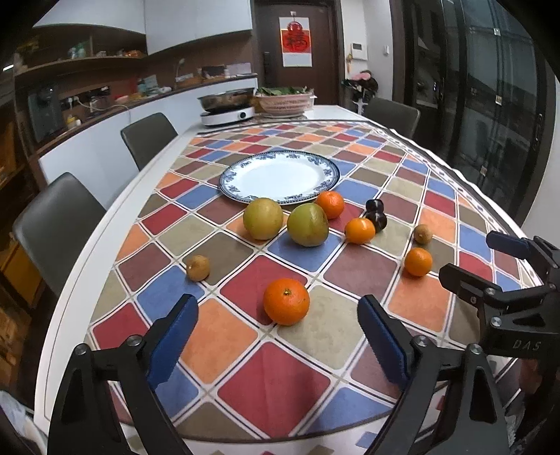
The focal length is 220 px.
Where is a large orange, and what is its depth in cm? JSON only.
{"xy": [286, 297], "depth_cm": 16.8}
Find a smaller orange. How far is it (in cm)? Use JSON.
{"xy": [329, 201], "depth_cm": 26.8}
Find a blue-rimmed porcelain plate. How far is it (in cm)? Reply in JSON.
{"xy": [282, 176], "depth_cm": 38.7}
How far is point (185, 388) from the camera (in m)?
0.14
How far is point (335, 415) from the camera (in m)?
0.12
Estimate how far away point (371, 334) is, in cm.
9.0
